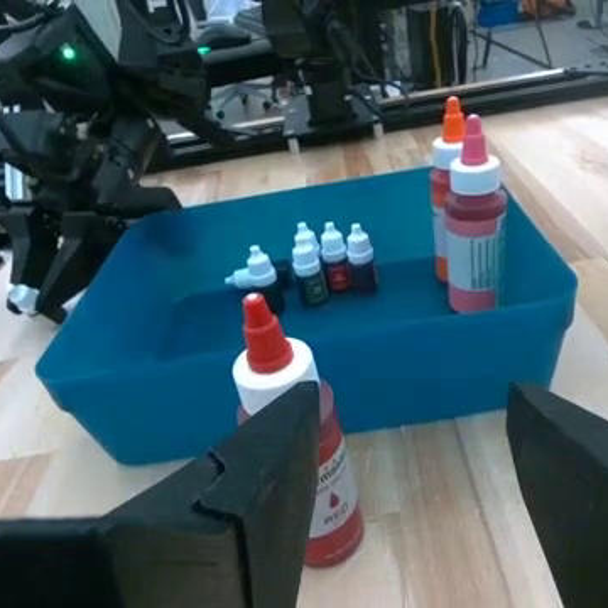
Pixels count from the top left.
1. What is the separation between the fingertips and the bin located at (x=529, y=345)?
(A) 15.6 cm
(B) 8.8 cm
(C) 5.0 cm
(A)
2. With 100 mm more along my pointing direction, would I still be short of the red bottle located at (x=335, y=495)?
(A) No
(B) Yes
(A)
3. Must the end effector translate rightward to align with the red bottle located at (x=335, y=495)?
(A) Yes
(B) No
(B)
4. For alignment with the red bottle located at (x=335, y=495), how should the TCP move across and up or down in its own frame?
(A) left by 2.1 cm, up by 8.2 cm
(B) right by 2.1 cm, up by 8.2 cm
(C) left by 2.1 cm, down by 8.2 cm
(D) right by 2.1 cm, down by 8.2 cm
(C)
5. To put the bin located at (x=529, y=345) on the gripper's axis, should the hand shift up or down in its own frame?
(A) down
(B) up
(A)
